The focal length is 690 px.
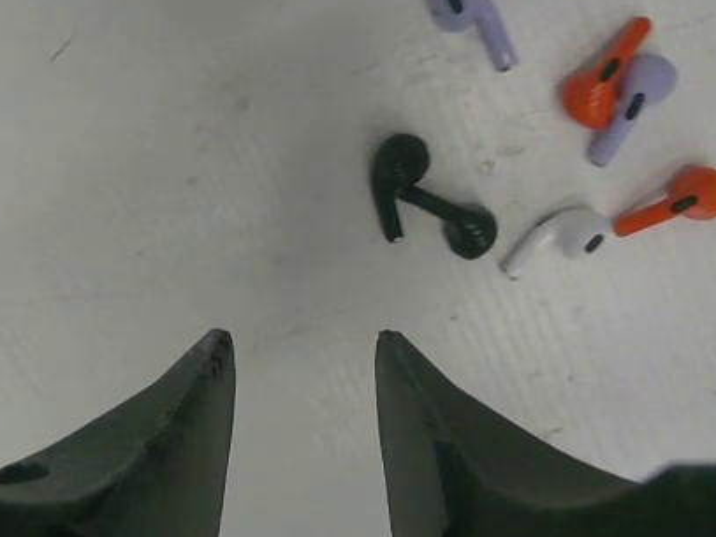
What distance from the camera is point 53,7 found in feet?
0.641

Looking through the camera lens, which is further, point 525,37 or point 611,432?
point 611,432

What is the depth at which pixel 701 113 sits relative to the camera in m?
0.204

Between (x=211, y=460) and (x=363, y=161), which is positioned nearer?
(x=211, y=460)

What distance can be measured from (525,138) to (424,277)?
52 millimetres

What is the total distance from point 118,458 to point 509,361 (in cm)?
16.7

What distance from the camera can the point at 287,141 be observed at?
20.7cm

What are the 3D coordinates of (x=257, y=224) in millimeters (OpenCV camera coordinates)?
(-32, -14, 214)

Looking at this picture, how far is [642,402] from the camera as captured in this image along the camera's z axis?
0.230m

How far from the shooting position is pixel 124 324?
0.223 metres

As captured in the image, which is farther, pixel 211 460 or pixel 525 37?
pixel 525 37

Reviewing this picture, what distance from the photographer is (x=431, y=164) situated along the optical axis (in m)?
0.208

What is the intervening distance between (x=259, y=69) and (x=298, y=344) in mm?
88

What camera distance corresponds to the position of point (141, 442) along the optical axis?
0.084m

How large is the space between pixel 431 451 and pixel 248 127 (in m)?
0.143

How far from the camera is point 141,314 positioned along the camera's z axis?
0.729 ft

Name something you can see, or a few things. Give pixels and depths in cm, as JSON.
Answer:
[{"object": "loose white bud", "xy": [556, 236], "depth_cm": 21.4}, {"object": "orange bud", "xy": [674, 199], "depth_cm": 20.2}]

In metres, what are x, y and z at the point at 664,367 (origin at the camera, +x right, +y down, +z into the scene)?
(0.098, 0.032, 0.227)
